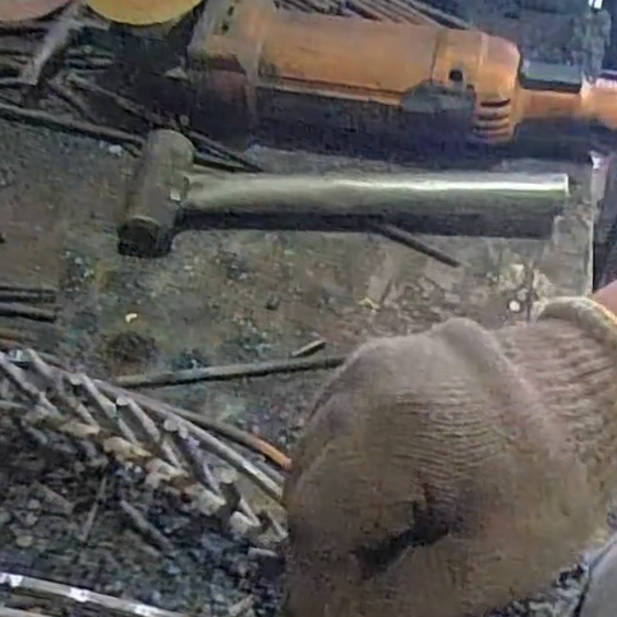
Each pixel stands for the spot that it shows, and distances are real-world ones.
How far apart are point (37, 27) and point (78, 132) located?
0.338 ft

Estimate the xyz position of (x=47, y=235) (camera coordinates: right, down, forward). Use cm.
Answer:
(-15.0, -4.2, 46.4)

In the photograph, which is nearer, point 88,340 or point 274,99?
point 88,340

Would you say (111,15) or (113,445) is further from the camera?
(111,15)

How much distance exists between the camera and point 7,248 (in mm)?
460

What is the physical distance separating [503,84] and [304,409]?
8.26 inches

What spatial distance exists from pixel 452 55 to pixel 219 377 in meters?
0.219

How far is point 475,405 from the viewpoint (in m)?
0.232

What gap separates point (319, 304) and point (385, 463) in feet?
0.684

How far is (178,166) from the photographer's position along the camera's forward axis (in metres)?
0.461

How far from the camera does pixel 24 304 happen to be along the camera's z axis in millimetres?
433

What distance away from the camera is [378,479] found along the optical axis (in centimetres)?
22.6

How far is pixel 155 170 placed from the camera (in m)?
0.453

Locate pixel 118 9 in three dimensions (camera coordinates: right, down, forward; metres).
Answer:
(-0.105, -0.165, 0.440)

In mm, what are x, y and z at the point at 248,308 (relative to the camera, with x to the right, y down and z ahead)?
(-32, 0, 430)

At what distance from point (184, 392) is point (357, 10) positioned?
294mm

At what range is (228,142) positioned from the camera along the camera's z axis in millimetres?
497

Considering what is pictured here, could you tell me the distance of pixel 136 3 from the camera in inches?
17.42

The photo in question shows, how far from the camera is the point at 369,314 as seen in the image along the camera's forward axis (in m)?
0.423

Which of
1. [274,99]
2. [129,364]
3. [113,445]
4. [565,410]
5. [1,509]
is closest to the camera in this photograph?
[565,410]

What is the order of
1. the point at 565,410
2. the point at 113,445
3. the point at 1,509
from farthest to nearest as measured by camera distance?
the point at 1,509, the point at 113,445, the point at 565,410

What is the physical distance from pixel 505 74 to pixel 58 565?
1.097 feet
